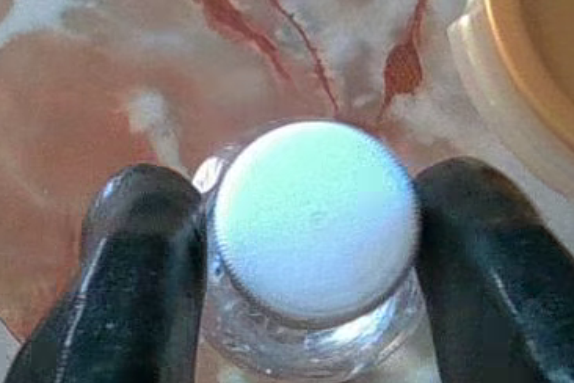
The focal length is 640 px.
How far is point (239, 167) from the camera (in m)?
0.090
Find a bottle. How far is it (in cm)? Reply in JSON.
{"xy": [314, 300], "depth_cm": 8.5}
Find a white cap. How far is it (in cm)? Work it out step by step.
Pixel: (314, 214)
Edge pixels: (242, 151), (390, 288)
Size in pixels = √((390 - 242)² + (288 - 151)²) = 202 px
Physical size ≈ 2.8 cm
Distance from the camera = focal length · physical size / size in pixels = 640 · 2.8 / 202 = 8.9 cm
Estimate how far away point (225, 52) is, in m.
0.231
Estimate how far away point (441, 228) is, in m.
0.088
